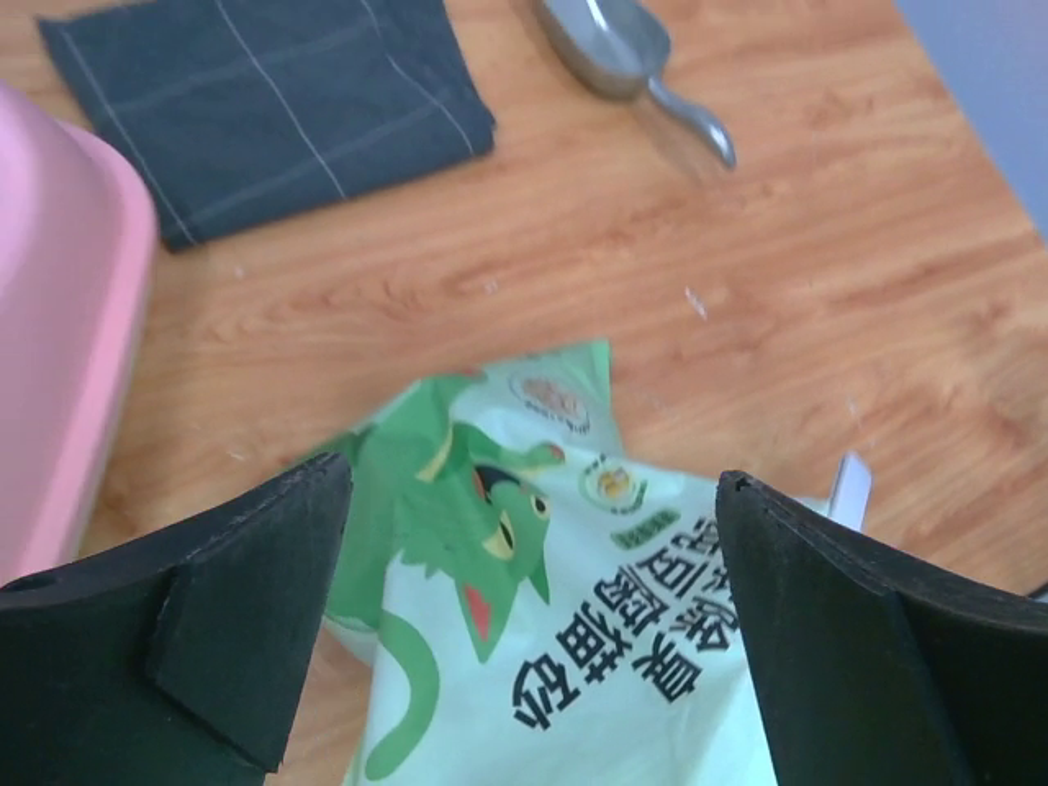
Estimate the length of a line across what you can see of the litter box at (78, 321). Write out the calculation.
Physical size ≈ 21.2 cm
Opposite edges: (78, 130), (78, 547)
Size in the image = 547 − 130 = 417 px
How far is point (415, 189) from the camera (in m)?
0.458
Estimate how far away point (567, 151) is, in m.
0.498
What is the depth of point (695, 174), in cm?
52.0
